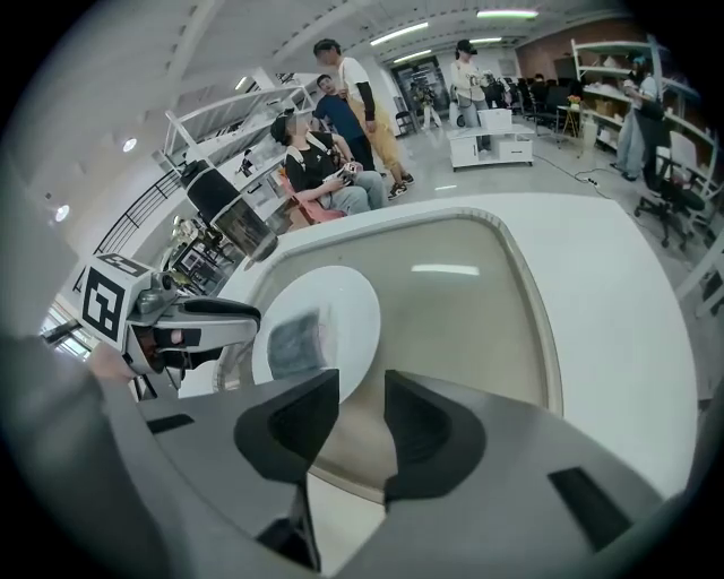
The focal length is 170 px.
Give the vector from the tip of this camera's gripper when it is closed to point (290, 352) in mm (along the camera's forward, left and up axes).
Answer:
(21, 51, -1)

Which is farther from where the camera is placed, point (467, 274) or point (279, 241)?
point (279, 241)

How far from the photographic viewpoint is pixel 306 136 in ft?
3.37

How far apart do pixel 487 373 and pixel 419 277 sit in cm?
9.9

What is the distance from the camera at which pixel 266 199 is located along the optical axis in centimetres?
158.4

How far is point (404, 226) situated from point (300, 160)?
1.28 m

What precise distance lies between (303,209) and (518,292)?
2.04 m

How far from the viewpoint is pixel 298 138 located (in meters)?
0.99

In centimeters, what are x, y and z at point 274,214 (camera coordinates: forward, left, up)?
(167.8, 95.2, 77.6)

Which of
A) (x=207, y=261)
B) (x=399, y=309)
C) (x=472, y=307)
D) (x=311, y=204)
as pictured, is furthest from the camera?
(x=207, y=261)

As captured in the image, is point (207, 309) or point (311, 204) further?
point (311, 204)

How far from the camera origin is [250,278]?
13.86 inches

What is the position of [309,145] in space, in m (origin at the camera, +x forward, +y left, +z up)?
(1.067, 0.399, 1.072)

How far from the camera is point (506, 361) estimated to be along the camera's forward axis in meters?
0.09

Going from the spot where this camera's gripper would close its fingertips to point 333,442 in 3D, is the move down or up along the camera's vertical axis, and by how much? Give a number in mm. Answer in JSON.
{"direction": "down", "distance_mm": 65}

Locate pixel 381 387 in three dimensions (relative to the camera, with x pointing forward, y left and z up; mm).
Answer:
(116, -15, -76)

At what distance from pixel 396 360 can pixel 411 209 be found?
0.20 meters

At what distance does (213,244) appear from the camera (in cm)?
275.0

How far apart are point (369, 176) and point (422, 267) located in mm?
1257

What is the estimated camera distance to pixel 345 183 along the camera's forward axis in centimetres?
115.5

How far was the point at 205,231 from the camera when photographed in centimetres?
284.5

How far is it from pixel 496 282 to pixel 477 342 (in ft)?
0.18

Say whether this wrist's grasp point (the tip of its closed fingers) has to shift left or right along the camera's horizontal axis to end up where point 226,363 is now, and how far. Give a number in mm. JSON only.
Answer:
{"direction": "left", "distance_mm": 195}

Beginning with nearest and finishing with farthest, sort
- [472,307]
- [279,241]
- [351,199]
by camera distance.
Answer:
[472,307] < [279,241] < [351,199]

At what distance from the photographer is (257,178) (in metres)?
1.41

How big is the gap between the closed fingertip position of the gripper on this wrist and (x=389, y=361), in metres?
0.04
